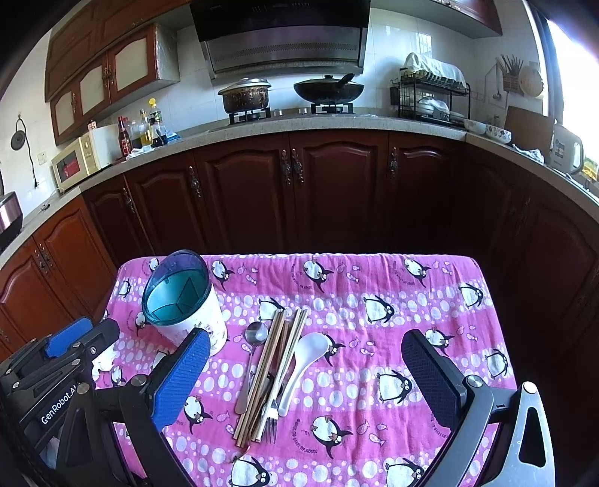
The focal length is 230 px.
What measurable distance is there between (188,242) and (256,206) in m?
0.412

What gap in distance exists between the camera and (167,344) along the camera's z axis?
1.177ft

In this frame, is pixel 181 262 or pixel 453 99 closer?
pixel 181 262

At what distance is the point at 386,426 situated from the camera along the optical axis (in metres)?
0.234

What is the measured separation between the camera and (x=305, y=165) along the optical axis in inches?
33.75

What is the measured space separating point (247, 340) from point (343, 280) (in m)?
0.200

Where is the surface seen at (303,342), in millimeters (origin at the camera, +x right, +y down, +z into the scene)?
(2, 122, 356)

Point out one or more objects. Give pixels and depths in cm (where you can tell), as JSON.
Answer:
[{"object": "fork", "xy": [270, 416], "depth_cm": 25.8}, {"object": "metal spoon", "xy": [255, 333], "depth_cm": 35.6}, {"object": "pink penguin cloth", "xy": [374, 299], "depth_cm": 39.6}, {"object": "white ceramic spoon", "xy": [305, 355], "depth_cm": 33.6}, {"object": "white utensil holder", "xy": [187, 304]}]

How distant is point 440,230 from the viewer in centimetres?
104.3

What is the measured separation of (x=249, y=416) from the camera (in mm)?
260

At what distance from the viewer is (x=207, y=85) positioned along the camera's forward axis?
0.992 meters

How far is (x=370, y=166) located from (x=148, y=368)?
97.6cm

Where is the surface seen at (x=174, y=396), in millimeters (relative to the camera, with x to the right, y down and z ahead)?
(-52, 53, 72)

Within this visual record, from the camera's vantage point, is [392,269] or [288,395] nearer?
[288,395]

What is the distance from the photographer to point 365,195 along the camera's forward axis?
0.940 meters

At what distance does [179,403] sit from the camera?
7.5cm

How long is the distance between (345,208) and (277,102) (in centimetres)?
79.5
